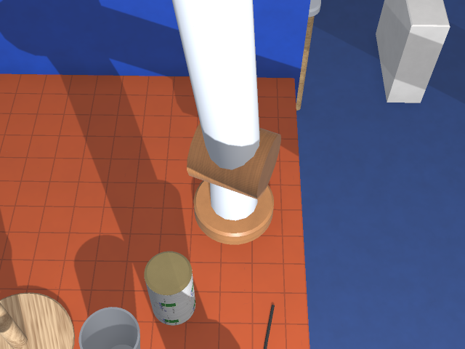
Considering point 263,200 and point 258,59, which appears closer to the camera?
point 263,200

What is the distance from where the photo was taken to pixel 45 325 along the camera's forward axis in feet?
3.042

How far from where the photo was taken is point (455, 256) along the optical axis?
1.908m

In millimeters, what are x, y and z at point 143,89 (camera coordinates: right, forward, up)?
(-171, 1206, 164)

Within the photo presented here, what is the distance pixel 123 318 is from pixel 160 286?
0.227 feet

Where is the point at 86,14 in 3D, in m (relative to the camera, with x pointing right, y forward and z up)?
(-0.255, 1.098, 0.280)

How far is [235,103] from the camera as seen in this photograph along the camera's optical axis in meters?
0.716

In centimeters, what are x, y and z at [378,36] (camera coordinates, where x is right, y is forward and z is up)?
(55.7, 239.4, 52.6)

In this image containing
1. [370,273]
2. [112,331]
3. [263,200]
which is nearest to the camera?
[112,331]

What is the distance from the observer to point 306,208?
1999 mm

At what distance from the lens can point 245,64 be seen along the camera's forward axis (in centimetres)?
66.0

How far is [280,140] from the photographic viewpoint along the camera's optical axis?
0.927 meters

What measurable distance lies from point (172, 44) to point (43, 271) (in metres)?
0.465

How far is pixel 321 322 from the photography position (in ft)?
5.865

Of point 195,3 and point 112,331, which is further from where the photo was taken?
point 112,331

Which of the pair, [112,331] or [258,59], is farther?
[258,59]

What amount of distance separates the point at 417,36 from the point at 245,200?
1.256 m

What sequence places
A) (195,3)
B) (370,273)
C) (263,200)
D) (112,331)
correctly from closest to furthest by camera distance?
(195,3) < (112,331) < (263,200) < (370,273)

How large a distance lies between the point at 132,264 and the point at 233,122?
0.357 metres

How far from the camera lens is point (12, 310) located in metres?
0.940

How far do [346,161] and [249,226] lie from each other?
116.8 centimetres

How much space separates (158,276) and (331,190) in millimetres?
1260

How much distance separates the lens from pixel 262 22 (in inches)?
43.62
